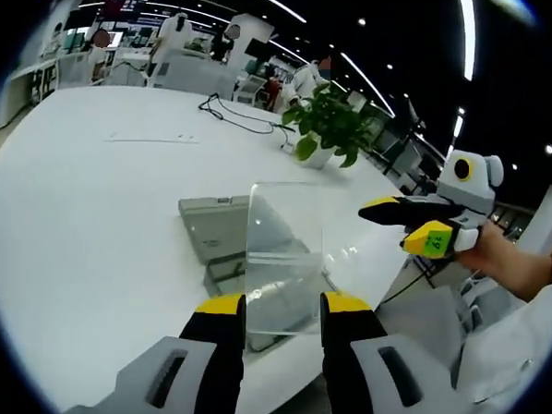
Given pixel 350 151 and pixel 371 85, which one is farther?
pixel 371 85

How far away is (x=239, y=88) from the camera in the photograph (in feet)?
7.825

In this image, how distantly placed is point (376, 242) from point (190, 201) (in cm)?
51.8

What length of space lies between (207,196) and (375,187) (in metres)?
1.007

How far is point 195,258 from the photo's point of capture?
0.249m

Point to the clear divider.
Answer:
[284, 252]

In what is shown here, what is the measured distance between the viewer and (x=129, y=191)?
0.264m

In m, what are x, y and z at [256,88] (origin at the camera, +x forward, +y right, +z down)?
(2.578, -0.314, -1.818)

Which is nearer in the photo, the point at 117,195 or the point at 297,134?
the point at 117,195

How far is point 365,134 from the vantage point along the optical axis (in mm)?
605

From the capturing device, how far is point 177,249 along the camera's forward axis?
0.803ft

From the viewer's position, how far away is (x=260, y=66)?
3020 mm

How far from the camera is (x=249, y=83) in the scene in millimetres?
2441

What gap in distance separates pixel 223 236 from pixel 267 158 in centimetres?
39.1

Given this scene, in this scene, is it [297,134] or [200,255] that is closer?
[200,255]

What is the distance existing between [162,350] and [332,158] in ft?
3.555

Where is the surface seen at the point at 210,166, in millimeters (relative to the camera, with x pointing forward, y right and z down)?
(426, -153, -93)

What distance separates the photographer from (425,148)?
3.878m
